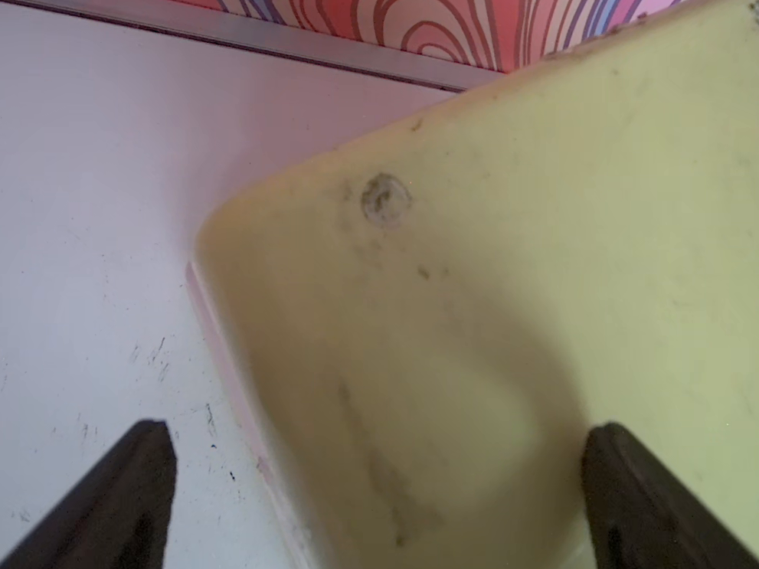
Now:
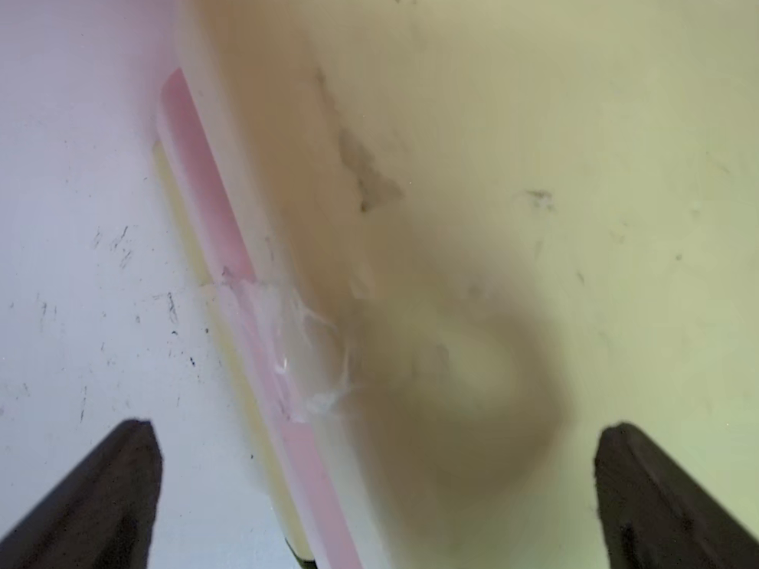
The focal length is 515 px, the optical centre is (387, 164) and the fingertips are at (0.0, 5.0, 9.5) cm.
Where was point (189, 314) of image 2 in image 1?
[228, 427]
